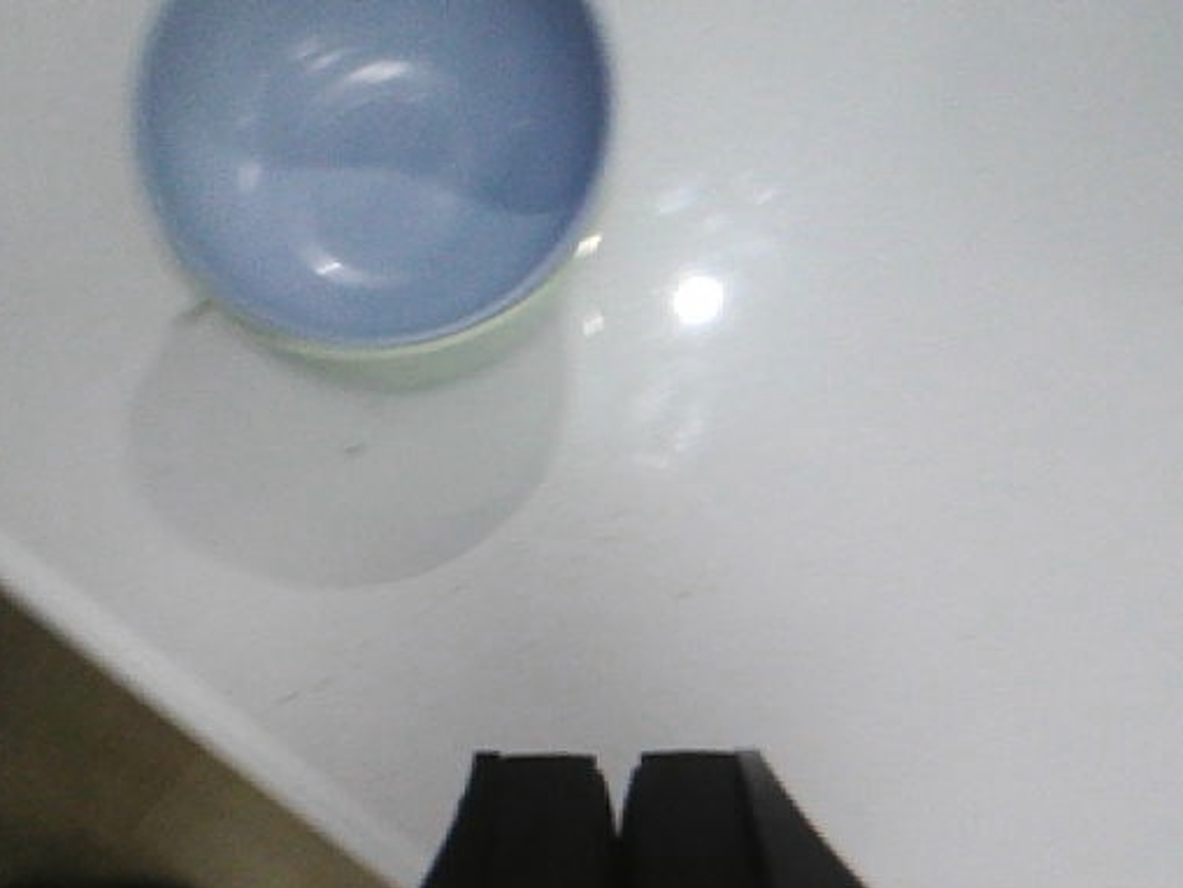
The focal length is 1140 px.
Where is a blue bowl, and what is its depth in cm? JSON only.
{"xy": [373, 159], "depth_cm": 39.7}
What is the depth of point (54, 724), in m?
1.052
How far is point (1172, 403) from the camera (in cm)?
38.6
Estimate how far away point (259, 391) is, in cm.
37.4
